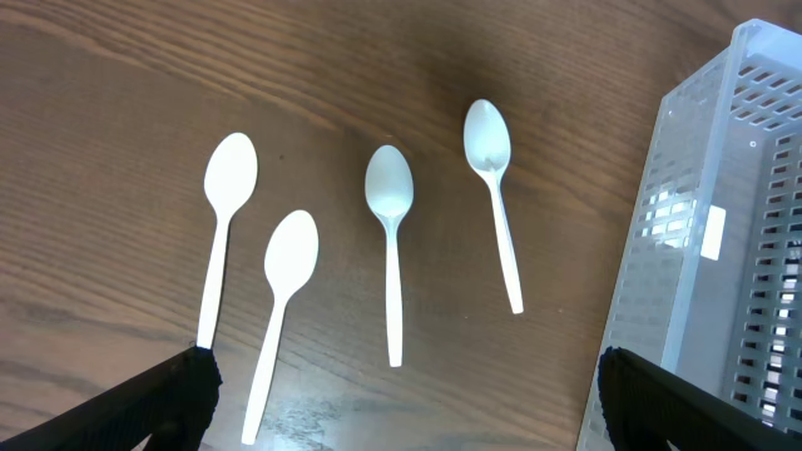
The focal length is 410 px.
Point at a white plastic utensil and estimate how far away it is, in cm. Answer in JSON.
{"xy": [485, 137], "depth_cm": 32.2}
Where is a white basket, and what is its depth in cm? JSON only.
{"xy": [706, 307], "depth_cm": 32.8}
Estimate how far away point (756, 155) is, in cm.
35.1
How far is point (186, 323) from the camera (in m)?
0.292
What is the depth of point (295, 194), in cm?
31.2
